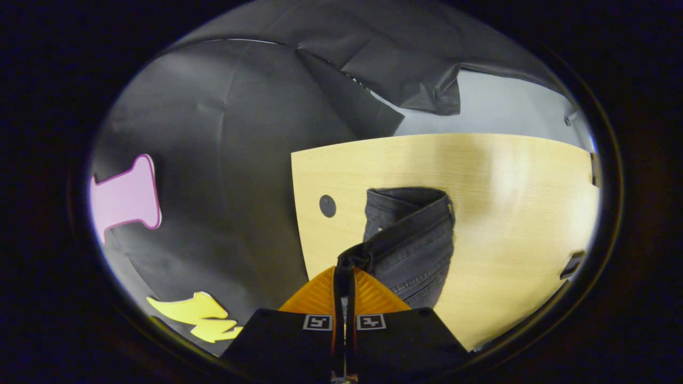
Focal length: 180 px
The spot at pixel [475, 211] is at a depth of 19.6 cm.
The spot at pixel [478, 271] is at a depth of 19.5 cm.
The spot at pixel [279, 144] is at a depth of 40.8 cm.
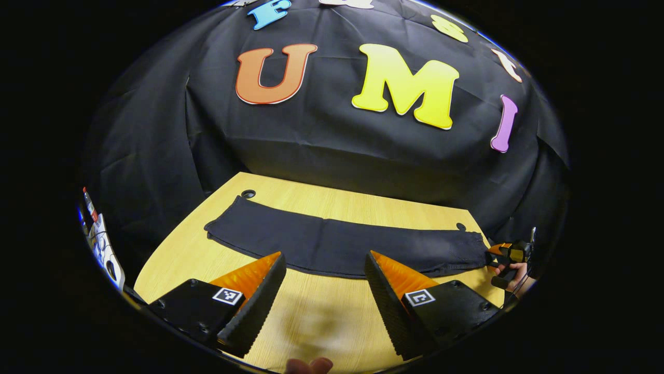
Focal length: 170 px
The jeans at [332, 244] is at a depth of 40.5 cm.
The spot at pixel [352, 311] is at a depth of 24.1 cm.
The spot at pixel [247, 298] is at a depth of 6.5 cm.
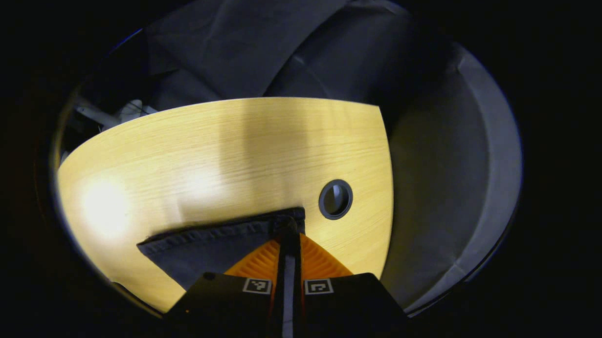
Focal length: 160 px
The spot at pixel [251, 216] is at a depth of 18.8 cm.
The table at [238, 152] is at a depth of 18.3 cm.
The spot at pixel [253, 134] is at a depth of 19.2 cm.
